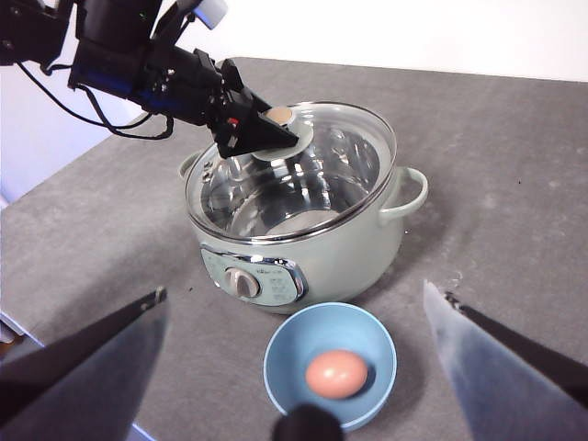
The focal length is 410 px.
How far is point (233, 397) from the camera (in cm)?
42.3
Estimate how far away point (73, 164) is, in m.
0.839
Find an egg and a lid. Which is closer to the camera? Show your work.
Egg: at (335, 374), depth ≈ 37.8 cm
Lid: at (297, 192), depth ≈ 56.6 cm
Compare the depths: 37.8 < 56.6
Answer: egg
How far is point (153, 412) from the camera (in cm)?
42.7
